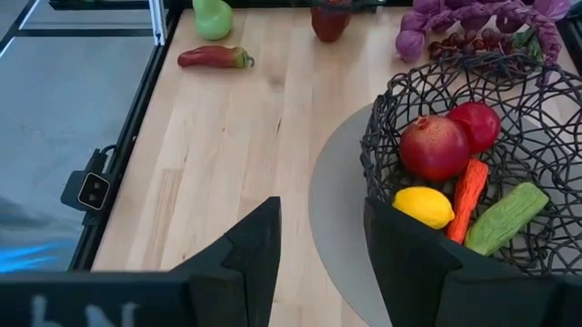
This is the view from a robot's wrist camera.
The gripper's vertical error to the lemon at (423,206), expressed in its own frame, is 0.113 m down.
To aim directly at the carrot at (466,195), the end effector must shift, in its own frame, down.
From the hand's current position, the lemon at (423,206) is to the right.
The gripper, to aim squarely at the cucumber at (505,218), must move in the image down.
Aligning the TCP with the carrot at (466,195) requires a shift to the right.
